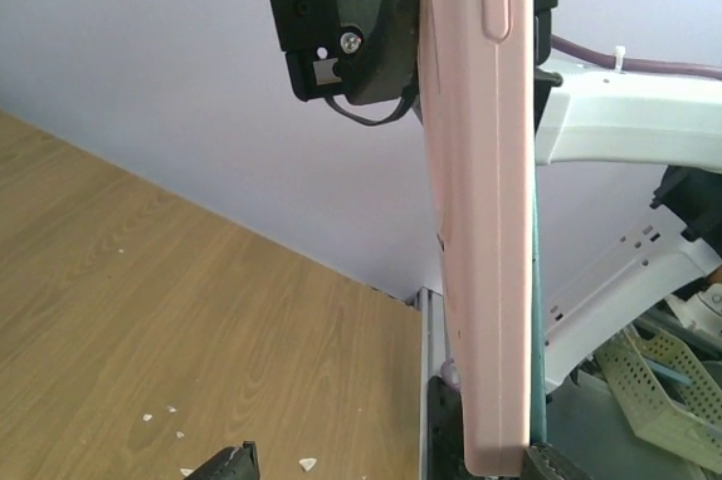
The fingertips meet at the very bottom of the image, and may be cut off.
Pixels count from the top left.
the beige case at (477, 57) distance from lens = 7.2 cm
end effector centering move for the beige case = Right by 1.3 cm / up by 7.3 cm
